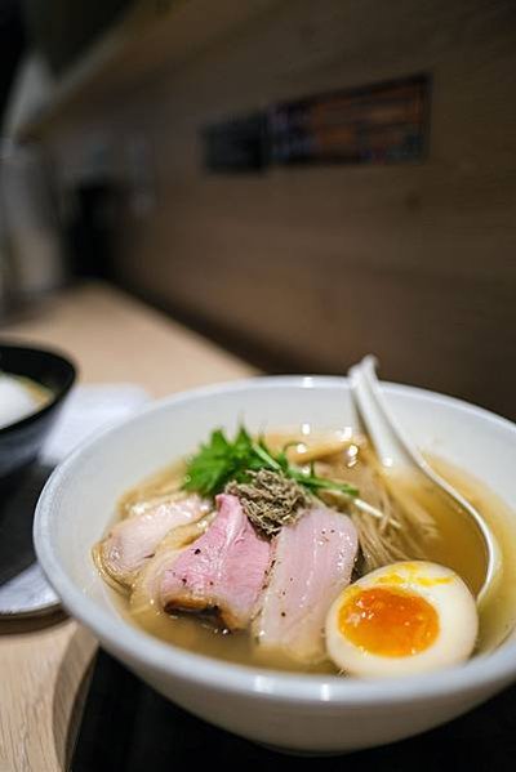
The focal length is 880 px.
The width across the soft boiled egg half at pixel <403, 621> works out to 0.04m.
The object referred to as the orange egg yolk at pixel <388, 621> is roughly 0.03m long.
